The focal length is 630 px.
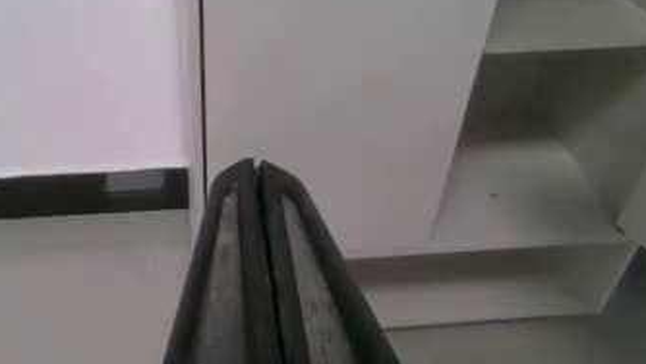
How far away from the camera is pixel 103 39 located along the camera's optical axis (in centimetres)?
64.3

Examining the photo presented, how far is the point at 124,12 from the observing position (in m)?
0.634

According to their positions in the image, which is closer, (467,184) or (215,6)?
(215,6)

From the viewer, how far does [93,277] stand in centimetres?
68.2

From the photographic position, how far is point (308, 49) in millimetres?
460

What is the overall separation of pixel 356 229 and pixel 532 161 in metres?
0.243

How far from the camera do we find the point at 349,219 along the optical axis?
574 mm

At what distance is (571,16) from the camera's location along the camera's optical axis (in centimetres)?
61.8

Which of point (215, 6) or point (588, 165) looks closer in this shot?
point (215, 6)

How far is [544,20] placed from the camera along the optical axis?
0.612 meters

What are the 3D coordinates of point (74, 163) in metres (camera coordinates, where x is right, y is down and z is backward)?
(-0.297, -0.023, -0.714)

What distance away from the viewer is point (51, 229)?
72.5 centimetres

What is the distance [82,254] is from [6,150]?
0.495ft

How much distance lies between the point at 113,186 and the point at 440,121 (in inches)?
16.04

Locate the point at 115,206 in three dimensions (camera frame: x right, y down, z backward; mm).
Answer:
(-260, 30, -753)

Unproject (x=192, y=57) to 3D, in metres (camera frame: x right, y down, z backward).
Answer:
(-0.094, -0.089, -0.441)

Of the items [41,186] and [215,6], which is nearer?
[215,6]

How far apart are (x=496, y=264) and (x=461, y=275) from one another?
4.7cm

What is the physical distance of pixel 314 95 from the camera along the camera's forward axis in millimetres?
485

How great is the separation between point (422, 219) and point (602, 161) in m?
0.213

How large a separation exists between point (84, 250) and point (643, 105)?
1.936ft
